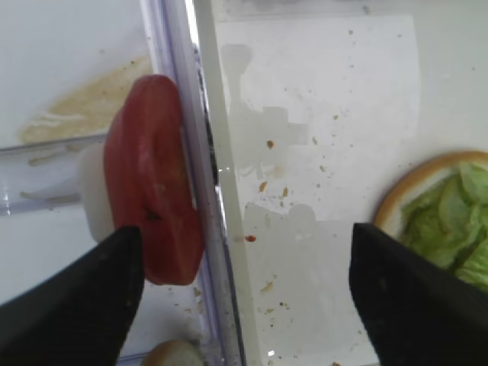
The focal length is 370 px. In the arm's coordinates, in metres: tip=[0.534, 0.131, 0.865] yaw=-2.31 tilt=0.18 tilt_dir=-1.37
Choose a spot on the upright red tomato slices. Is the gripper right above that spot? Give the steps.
Upright red tomato slices: at (153, 207)
Spot straight below the gripper: (229, 182)
Gap right in the image ≈ -0.032 m
Gap up in the image ≈ 0.009 m (measured parallel to the ground, though from here the point appears below the landing spot)
Image right, in the arm's axes = (cos(yaw), sin(yaw)) = (cos(-2.31), sin(-2.31)) = (-0.674, -0.739)
Image up, in the arm's axes = (-sin(yaw), cos(yaw)) = (0.739, -0.674)
Move = gap right × image right + gap up × image up = -0.032 × (-0.674, -0.739) + 0.009 × (0.739, -0.674) = (0.028, 0.018) m
New position = tip + move = (0.534, 0.131) + (0.028, 0.018) = (0.562, 0.149) m
Length of the move = √(0.028² + 0.018²) = 0.033 m
Lined up (within 0.02 m)? 0.033 ≥ 0.02, so no
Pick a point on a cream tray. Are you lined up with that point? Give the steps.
Cream tray: at (320, 114)
Spot straight below the gripper: (229, 182)
Gap right in the image ≈ 0.048 m
Gap up in the image ≈ 0.036 m
Image right, in the arm's axes = (cos(yaw), sin(yaw)) = (cos(-2.31), sin(-2.31)) = (-0.674, -0.739)
Image up, in the arm's axes = (-sin(yaw), cos(yaw)) = (0.739, -0.674)
Move = gap right × image right + gap up × image up = 0.048 × (-0.674, -0.739) + 0.036 × (0.739, -0.674) = (-0.006, -0.060) m
New position = tip + move = (0.534, 0.131) + (-0.006, -0.060) = (0.528, 0.071) m
Length of the move = √((-0.006)² + (-0.060)²) = 0.060 m
Lined up (within 0.02 m)? 0.060 ≥ 0.02, so no
